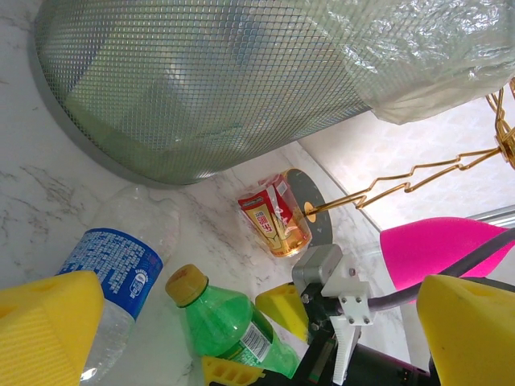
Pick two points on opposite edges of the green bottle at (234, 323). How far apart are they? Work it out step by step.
Real span ≈ 5.6 cm
Endpoints: (199, 354), (254, 306)
Apparent span = sqrt((254 - 199)^2 + (354 - 306)^2) = 73 px
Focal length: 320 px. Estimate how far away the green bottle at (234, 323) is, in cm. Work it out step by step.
Depth = focal length * real span / apparent span = 320 * 5.6 / 73 = 24.5 cm
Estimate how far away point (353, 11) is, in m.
0.14
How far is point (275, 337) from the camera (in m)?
0.27
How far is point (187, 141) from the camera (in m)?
0.24
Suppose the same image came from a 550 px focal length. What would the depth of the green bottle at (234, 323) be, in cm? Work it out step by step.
Depth = focal length * real span / apparent span = 550 * 5.6 / 73 = 42.2 cm
